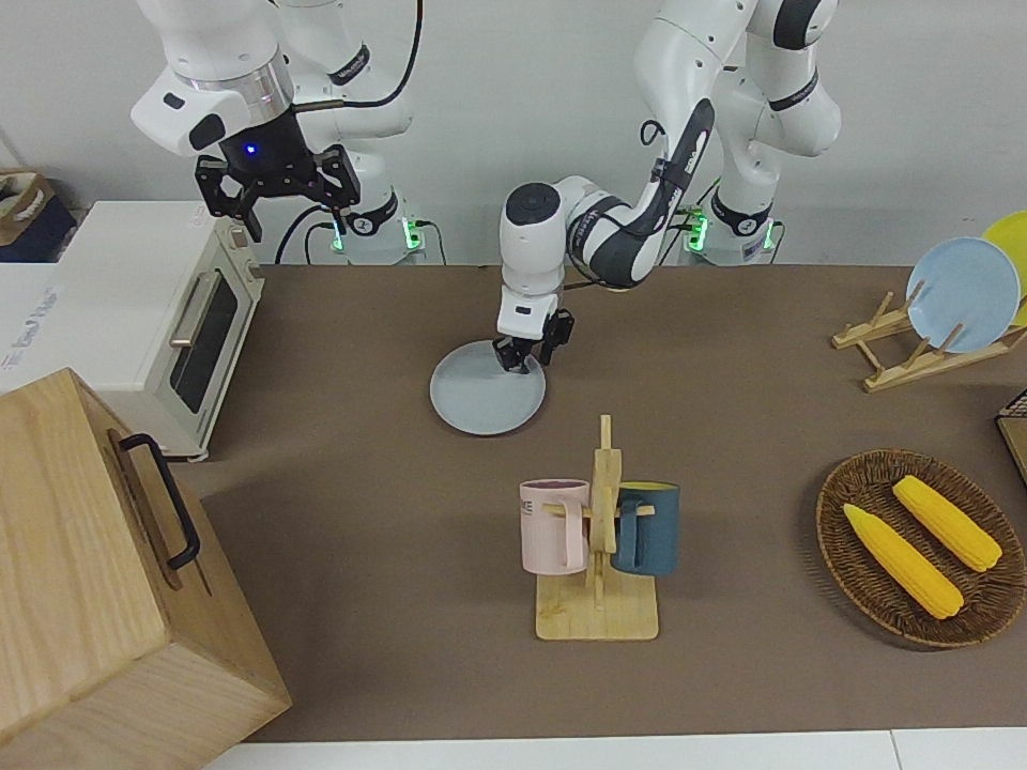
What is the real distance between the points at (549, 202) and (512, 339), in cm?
25.8
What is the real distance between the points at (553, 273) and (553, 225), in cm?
8.6
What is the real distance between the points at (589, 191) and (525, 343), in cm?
26.6
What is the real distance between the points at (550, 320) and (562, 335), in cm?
10.0
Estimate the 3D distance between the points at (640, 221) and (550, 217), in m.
0.118
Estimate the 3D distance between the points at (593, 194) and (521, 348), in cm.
28.5
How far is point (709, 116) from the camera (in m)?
0.830
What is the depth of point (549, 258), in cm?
85.8
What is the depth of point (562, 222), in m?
0.839
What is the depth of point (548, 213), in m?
0.814
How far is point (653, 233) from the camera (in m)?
0.855
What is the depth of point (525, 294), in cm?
90.7
